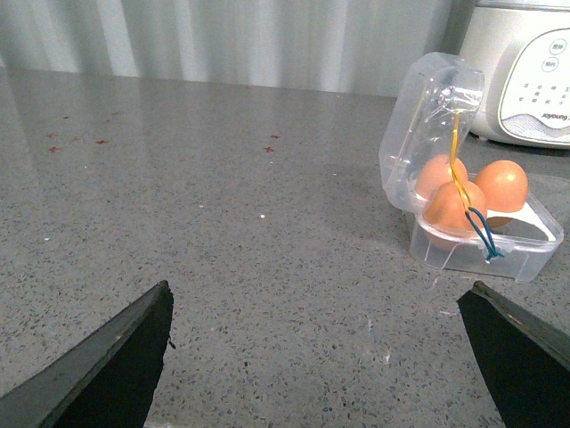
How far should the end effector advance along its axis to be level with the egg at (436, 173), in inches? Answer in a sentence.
Moving straight along its axis, the tool tip reaches the level of the egg at (436, 173) after 6.9 in.

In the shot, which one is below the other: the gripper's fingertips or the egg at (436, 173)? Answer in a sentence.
In the shot, the gripper's fingertips are below the egg at (436, 173).

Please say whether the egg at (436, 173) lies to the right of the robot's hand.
Yes.

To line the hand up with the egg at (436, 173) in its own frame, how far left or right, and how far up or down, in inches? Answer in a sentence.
The in-plane displacement from the gripper axis to the egg at (436, 173) amounts to 4.3 in right and 1.4 in down.

